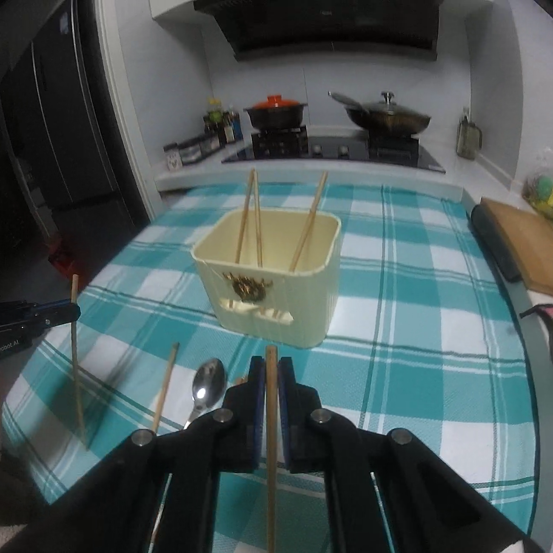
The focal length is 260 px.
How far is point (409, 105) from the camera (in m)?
0.800
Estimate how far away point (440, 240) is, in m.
0.446
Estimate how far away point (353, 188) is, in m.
0.646
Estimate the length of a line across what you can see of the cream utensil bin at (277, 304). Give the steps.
Actual span ~ 17.4 cm
Opposite edges: (261, 337), (268, 209)
Span in the image = sqrt((268 - 261)**2 + (337 - 209)**2) = 128 px
